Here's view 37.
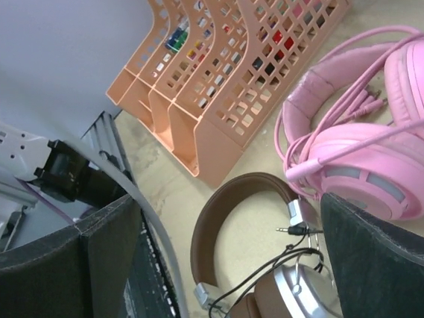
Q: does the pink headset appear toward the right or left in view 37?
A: right
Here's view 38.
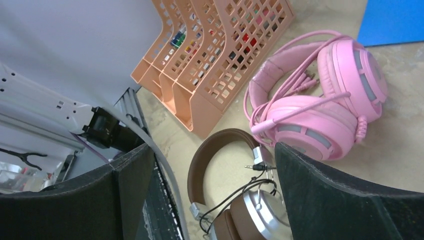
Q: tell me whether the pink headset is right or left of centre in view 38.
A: right
